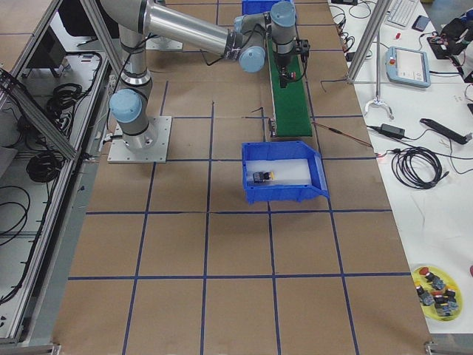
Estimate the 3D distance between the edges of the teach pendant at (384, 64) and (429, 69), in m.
0.241
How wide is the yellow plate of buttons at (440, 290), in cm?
16.3
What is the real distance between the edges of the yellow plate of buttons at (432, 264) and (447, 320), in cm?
18.3
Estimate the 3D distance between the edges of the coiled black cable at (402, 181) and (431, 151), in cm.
22.0
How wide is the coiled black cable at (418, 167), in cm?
21.4
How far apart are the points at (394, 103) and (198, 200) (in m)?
1.149
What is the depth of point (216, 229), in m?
1.029
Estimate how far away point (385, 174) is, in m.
1.220
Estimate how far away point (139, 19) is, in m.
0.717
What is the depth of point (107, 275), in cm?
95.1
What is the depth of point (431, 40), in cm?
166.6
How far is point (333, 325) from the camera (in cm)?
86.7
